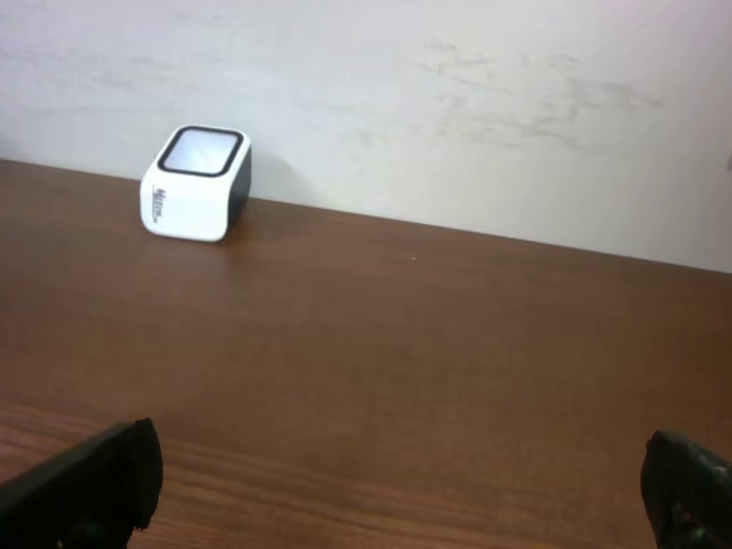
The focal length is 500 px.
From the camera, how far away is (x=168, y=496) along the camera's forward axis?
27.3cm

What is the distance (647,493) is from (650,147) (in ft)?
1.836

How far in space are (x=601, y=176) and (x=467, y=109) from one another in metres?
0.178

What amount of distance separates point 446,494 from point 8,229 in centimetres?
49.7

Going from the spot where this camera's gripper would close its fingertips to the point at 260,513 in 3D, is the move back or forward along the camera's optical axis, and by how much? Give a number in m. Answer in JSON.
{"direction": "forward", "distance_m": 0.173}

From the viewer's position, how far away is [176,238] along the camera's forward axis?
0.529m

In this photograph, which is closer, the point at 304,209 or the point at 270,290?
the point at 270,290

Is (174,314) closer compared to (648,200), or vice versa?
(174,314)

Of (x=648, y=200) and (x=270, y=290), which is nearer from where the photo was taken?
(x=270, y=290)

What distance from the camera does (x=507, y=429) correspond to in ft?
1.105

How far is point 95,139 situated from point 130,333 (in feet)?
1.221

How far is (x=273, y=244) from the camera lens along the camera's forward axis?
0.542 metres

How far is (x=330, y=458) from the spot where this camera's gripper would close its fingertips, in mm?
225

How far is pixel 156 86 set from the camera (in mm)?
599

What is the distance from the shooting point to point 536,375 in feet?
1.283

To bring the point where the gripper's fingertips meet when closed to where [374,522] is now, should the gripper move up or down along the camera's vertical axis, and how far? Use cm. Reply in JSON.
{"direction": "down", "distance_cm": 10.0}

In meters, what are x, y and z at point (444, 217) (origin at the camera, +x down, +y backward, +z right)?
(-0.072, -0.624, 0.100)

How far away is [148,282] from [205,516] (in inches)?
9.78

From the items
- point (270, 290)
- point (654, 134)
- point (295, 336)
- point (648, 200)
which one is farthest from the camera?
point (648, 200)

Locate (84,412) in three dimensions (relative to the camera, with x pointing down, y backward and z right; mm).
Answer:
(87, -318, -176)

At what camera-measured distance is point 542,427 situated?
0.341 meters

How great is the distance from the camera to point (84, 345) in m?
0.373

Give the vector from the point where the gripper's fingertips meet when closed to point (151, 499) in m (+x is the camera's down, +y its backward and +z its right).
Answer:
(0.010, -0.005, -0.047)

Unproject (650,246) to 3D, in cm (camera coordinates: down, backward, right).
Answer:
(-3.5, -59.9, 35.6)

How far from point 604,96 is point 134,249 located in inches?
20.44

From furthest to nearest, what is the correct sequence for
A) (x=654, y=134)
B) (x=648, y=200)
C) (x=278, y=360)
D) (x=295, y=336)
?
(x=648, y=200) > (x=654, y=134) > (x=295, y=336) > (x=278, y=360)

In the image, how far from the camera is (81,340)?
37.6 cm
